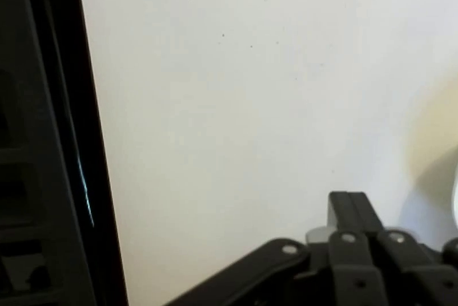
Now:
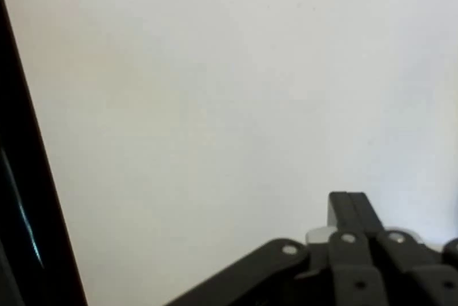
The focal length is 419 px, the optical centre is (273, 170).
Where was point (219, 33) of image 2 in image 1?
[228, 91]
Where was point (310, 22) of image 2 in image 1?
[294, 86]
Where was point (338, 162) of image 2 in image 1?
[308, 182]
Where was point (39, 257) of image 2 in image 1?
[92, 228]
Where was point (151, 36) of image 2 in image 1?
[182, 91]
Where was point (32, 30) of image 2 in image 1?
[106, 83]
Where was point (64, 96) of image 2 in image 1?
[121, 125]
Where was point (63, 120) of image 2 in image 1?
[119, 140]
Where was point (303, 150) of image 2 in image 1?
[282, 172]
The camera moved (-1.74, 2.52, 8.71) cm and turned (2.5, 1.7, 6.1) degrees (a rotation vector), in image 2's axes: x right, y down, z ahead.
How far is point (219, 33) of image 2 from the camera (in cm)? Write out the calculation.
In image 1: (228, 91)
Lens distortion: small
With the camera's turn undone = (228, 91) rotated by (-2.5, -1.7, -6.1) degrees = (209, 115)
Disparity in y = 115 - 33 = 82 px
Pixels from centre = 115 - 170 = -55 px
Depth = (focal length · move down - pixels from centre · move ahead) / disparity = (419 · 2.52 - (-55) · 8.71) / 82 = (1055.88 - (-479.05)) / 82 = 1534.93 / 82 = 18.7 cm
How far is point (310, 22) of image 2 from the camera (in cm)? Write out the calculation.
In image 1: (294, 86)
Lens distortion: small
With the camera's turn undone = (294, 86) rotated by (-2.5, -1.7, -6.1) degrees = (273, 104)
Disparity in y = 104 - 22 = 82 px
Pixels from centre = 104 - 170 = -66 px
Depth = (focal length · move down - pixels from centre · move ahead) / disparity = (419 · 2.52 - (-66) · 8.71) / 82 = (1055.88 - (-574.86)) / 82 = 1630.74 / 82 = 19.9 cm
